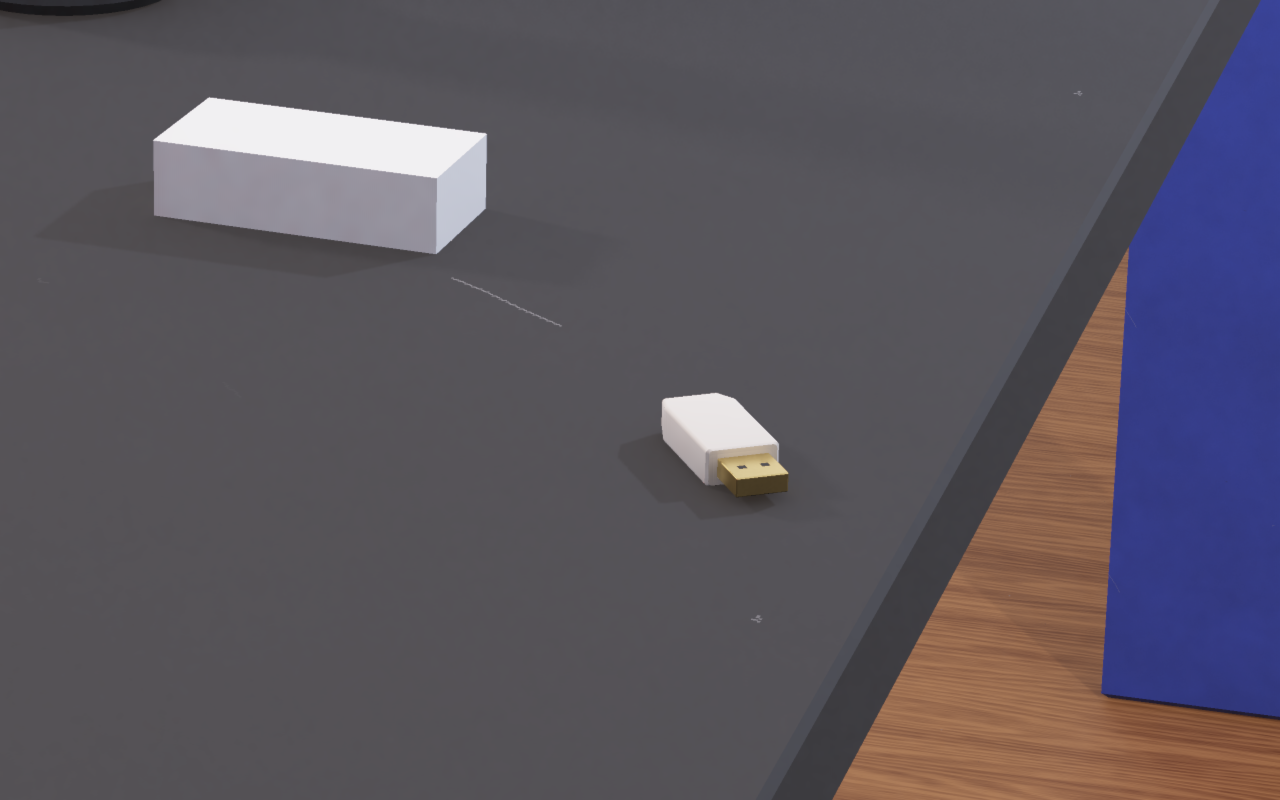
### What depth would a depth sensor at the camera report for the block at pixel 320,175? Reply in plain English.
The block at pixel 320,175 has a depth from the camera of 1.29 metres.

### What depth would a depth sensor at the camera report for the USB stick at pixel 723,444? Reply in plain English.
The USB stick at pixel 723,444 has a depth from the camera of 1.15 metres.

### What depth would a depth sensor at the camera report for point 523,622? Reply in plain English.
Point 523,622 has a depth from the camera of 1.08 metres.

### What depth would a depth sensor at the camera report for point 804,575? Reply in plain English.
Point 804,575 has a depth from the camera of 1.11 metres.

